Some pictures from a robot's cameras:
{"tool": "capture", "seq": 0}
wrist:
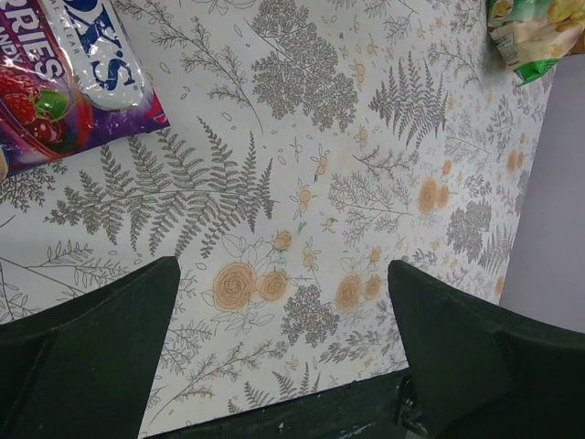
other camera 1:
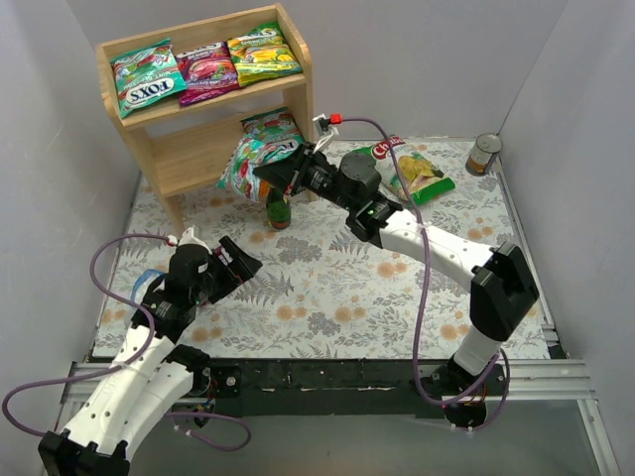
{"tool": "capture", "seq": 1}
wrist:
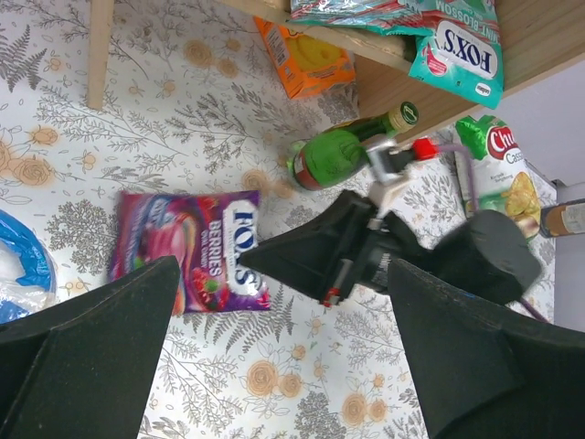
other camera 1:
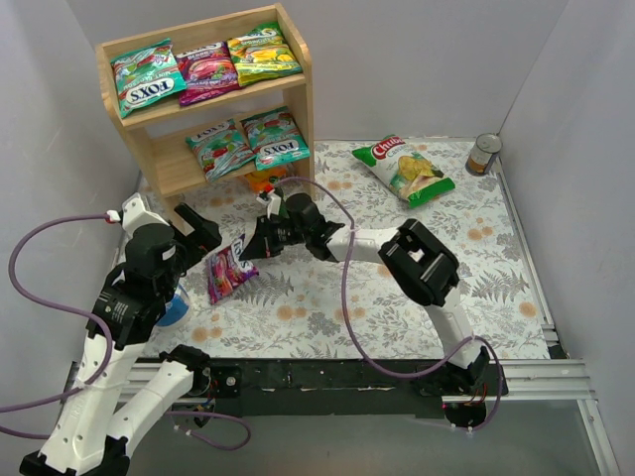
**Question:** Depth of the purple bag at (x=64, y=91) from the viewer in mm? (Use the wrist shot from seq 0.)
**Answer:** 167

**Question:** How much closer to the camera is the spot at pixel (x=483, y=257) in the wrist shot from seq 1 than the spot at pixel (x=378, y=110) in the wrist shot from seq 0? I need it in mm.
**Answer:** 98

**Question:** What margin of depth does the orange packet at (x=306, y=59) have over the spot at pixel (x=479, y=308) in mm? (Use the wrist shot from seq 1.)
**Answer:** 403

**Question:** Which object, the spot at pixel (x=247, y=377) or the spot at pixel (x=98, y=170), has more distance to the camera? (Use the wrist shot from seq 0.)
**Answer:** spot at pixel (x=247, y=377)

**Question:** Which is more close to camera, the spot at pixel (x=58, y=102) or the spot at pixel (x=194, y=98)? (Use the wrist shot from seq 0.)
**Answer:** spot at pixel (x=58, y=102)

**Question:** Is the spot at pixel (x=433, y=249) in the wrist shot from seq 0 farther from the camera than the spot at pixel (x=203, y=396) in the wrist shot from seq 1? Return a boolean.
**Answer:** True

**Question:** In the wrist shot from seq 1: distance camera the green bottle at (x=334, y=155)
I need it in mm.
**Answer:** 418

